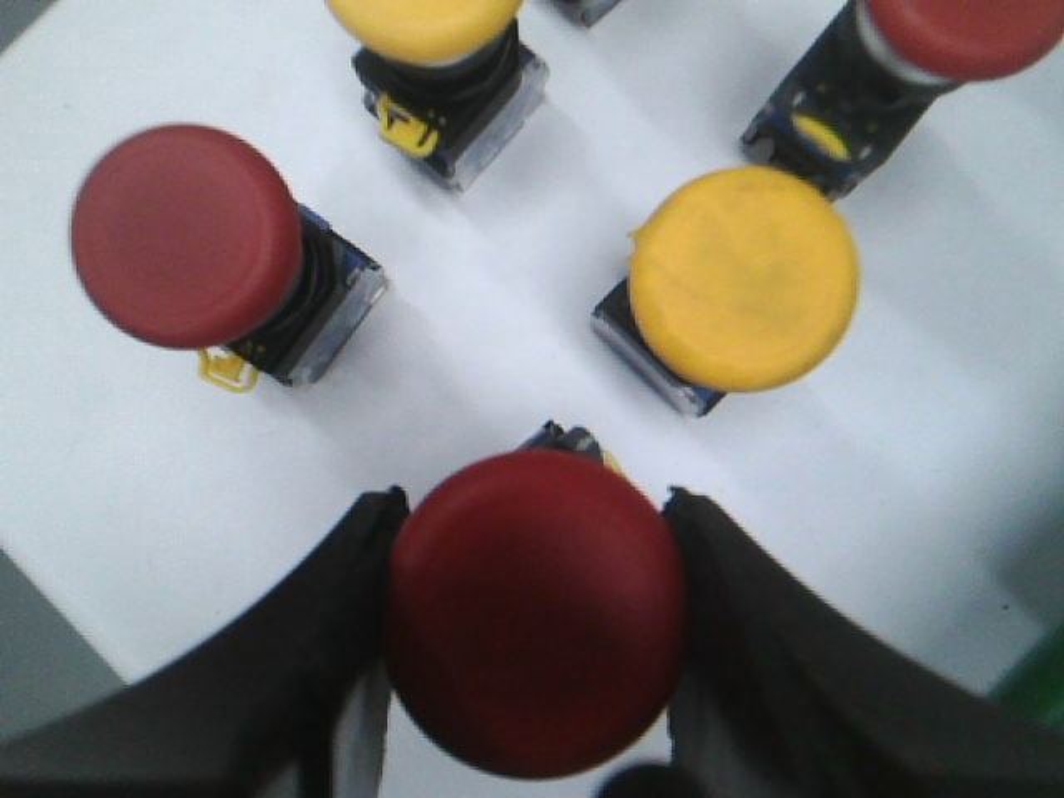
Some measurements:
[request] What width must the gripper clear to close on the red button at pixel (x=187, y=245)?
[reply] roughly 3.7 centimetres
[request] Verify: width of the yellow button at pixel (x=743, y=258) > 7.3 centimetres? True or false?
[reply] false
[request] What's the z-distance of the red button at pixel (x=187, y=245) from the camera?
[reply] roughly 13.7 centimetres
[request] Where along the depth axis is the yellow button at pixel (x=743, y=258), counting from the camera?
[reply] roughly 13.7 centimetres
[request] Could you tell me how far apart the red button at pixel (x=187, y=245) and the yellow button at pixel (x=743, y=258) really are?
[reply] roughly 9.3 centimetres
